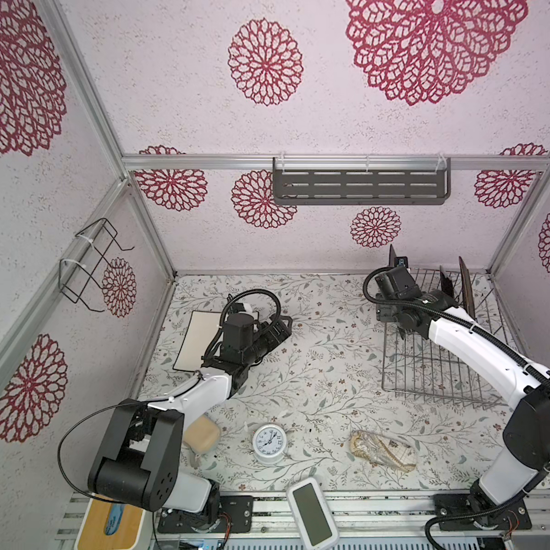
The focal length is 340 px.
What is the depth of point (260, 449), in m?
0.813
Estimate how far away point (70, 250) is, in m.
0.763
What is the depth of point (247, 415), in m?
0.903
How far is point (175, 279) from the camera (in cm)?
124.3
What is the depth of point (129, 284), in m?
1.026
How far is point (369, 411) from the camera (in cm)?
91.5
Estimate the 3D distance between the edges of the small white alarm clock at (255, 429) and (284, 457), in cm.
9.6
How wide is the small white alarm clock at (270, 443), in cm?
9.0
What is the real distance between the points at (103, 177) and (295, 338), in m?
0.679
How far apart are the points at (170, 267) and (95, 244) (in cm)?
42.3
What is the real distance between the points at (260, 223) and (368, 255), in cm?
40.5
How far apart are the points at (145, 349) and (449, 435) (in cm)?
93.3
